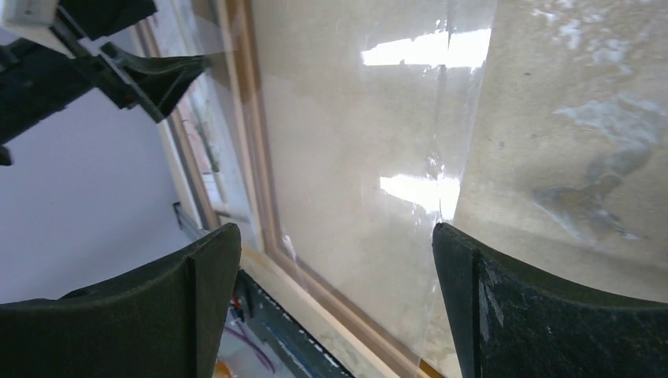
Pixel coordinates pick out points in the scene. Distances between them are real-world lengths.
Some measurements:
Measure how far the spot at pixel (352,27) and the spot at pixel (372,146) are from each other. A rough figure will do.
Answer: about 0.07 m
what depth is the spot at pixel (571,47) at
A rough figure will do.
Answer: about 0.12 m
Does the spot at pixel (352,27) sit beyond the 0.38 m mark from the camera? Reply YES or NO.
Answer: NO
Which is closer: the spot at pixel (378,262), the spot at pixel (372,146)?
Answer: the spot at pixel (372,146)
